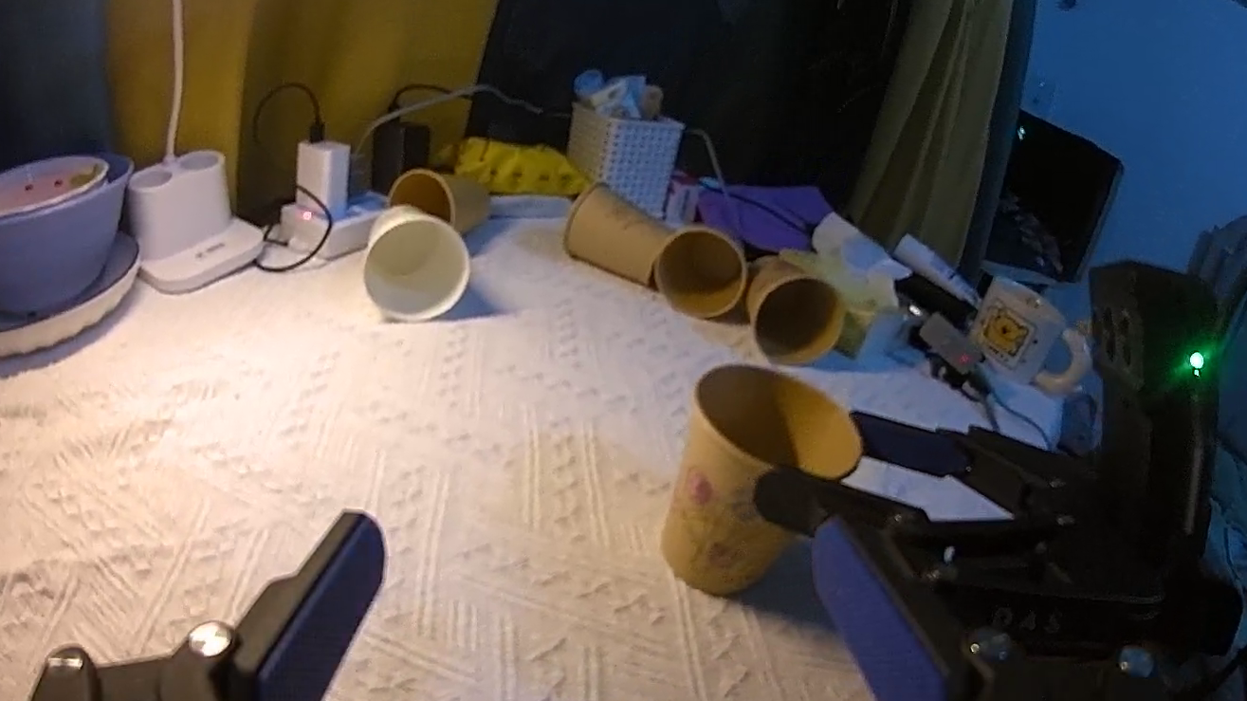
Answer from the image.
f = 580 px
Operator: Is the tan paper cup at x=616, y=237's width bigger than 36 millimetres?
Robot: Yes.
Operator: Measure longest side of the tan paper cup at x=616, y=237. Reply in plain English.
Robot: The longest side of the tan paper cup at x=616, y=237 is approximately 84 millimetres.
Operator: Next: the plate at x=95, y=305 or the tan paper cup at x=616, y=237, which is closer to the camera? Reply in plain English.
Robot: Comparing the plate at x=95, y=305 and the tan paper cup at x=616, y=237, the smaller distance from the camera belongs to the plate.
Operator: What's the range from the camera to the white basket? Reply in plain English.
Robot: From the lens, the white basket is about 591 millimetres away.
